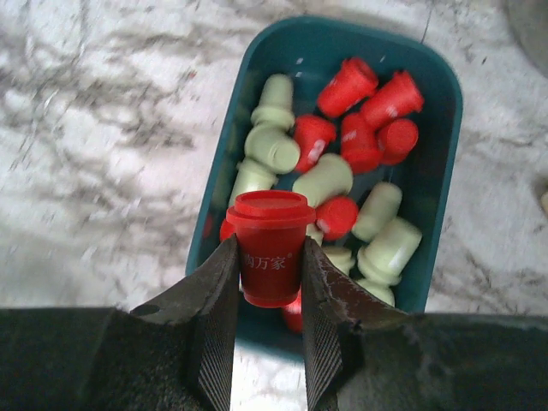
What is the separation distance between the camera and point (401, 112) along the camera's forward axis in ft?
0.874

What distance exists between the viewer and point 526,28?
289mm

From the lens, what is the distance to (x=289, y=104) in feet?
0.925

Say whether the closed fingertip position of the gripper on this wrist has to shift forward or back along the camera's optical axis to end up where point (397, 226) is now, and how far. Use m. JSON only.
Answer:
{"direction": "forward", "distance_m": 0.092}

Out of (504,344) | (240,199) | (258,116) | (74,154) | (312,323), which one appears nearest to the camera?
(504,344)

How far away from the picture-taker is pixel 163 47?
1.027 feet

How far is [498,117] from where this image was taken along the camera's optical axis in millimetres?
310

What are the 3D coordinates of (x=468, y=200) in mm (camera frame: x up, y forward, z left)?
(6, 301, -174)

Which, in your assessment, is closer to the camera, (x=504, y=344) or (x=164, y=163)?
(x=504, y=344)

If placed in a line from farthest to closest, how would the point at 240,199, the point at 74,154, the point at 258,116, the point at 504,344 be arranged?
1. the point at 74,154
2. the point at 258,116
3. the point at 240,199
4. the point at 504,344

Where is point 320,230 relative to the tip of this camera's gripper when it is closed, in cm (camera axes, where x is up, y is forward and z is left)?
(-0.1, 12.2, -4.2)

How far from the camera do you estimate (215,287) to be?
91 millimetres

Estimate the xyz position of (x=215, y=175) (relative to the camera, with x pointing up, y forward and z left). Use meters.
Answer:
(0.022, 0.234, 0.042)

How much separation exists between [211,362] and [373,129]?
0.248m

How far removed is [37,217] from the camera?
29.5 centimetres

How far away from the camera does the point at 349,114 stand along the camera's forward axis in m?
0.297

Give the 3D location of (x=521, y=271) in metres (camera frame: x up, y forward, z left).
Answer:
(-0.056, 0.295, -0.218)

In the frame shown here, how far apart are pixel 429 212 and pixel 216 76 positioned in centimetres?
21.9

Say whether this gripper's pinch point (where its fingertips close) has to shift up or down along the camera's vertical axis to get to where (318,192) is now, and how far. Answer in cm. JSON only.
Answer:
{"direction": "up", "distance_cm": 3.0}

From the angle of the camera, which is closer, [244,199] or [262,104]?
[244,199]

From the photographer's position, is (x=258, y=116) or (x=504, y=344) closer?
(x=504, y=344)

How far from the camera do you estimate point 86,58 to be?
0.311 meters

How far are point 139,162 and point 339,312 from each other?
0.274 metres

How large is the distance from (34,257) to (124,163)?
0.112m

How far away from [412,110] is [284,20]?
0.394 ft

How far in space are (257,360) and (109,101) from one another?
267 mm

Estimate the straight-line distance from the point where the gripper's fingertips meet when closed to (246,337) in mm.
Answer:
107
